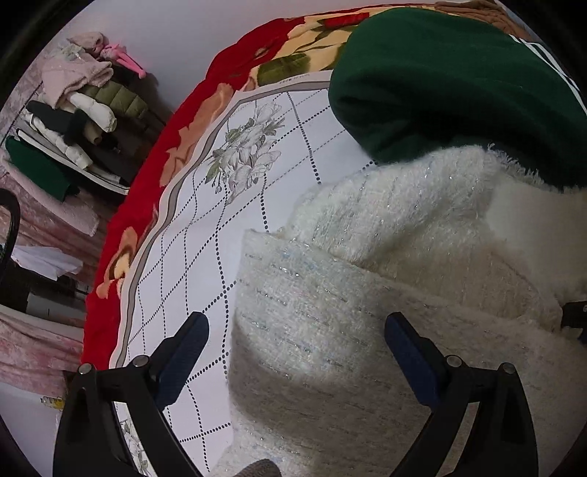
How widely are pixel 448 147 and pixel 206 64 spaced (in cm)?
133.1

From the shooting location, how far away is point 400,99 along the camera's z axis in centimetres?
11.4

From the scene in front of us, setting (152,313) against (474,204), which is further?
(152,313)

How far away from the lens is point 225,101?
0.376 metres

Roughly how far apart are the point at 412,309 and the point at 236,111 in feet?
1.271

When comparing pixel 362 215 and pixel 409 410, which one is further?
pixel 362 215

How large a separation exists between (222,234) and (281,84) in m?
0.275

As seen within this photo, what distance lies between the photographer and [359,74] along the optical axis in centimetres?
11.3

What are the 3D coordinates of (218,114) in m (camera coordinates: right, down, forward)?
(-0.148, -0.260, 0.364)

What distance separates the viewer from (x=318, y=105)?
23.5 centimetres

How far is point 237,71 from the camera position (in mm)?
434

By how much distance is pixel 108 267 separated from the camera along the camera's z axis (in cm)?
34.4

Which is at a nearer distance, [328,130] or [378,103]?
[378,103]

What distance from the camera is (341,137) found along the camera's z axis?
0.644ft

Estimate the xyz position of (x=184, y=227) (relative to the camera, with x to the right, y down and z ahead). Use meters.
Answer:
(-0.139, -0.026, 0.259)

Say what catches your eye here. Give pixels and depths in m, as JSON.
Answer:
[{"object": "bed", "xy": [278, 154], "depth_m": 0.228}]

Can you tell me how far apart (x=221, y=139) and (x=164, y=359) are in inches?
12.84

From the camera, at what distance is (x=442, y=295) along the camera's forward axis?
4.27 inches
